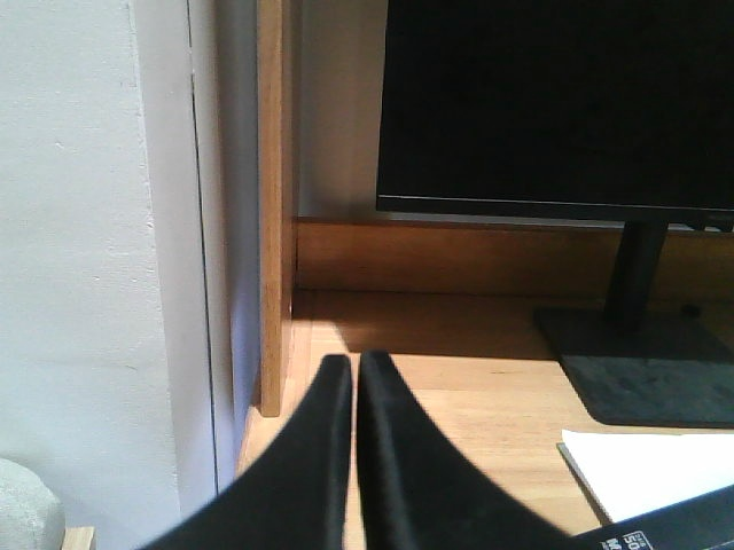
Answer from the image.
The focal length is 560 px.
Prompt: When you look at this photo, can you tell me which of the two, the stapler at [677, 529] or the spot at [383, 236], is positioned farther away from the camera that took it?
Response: spot at [383, 236]

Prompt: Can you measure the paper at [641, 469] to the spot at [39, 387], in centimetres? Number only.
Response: 42.6

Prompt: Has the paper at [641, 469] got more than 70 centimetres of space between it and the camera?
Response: No

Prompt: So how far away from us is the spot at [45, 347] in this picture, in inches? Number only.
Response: 15.6

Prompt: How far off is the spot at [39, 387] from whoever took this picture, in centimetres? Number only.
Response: 40.9

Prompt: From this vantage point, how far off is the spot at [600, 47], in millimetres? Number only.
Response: 393

